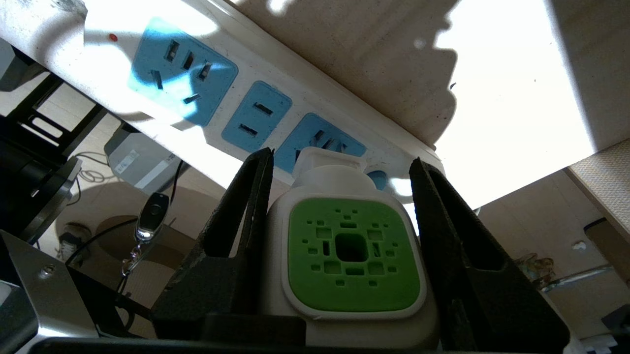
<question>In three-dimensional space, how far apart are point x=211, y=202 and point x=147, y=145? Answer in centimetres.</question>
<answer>55.5</answer>
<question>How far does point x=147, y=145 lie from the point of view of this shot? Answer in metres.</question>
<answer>0.821</answer>
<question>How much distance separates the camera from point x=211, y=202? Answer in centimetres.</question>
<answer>134.2</answer>
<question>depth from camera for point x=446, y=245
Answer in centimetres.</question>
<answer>8.6</answer>
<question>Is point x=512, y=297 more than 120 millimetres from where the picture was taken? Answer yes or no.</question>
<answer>no</answer>
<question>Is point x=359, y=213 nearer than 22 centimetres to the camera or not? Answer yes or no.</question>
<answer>yes</answer>
